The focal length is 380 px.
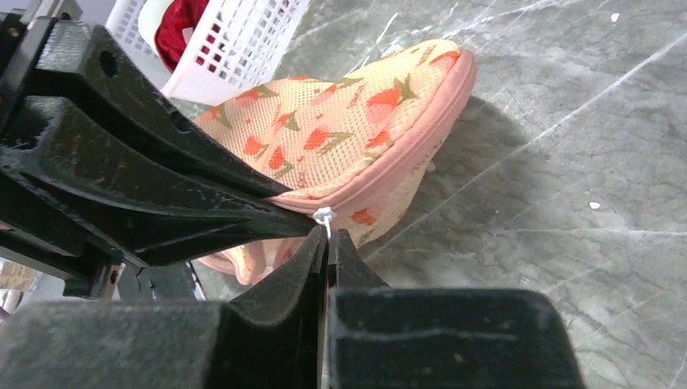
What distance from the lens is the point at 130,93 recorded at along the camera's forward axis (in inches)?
4.86

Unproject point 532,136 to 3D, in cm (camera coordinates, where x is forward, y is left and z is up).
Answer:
(21.7, -10.9, 3.4)

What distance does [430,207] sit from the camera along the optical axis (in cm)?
24.7

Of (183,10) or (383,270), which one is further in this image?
(183,10)

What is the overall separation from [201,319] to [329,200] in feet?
0.421

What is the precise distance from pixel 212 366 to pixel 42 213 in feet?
0.364

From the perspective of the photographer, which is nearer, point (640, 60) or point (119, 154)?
point (119, 154)

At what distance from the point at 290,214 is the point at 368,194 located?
0.037 m

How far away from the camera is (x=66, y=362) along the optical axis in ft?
0.099

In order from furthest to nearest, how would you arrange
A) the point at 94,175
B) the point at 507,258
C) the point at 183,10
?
1. the point at 183,10
2. the point at 507,258
3. the point at 94,175

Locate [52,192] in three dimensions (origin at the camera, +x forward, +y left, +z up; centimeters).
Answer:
(10.7, 8.2, 0.1)

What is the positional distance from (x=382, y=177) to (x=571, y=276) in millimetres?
112

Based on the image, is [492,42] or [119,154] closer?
[119,154]

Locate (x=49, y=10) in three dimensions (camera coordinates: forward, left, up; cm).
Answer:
(11.8, 9.2, 5.8)

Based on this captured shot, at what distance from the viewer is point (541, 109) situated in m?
0.218

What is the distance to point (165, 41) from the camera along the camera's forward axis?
506 millimetres

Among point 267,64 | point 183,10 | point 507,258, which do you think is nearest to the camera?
point 507,258

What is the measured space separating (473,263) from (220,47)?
280mm

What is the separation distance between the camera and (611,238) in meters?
0.180

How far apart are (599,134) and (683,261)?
0.070 metres

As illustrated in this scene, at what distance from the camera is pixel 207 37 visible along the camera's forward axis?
322 millimetres

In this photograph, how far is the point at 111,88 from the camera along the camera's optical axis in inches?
4.56

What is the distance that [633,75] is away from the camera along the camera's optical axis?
19.3cm
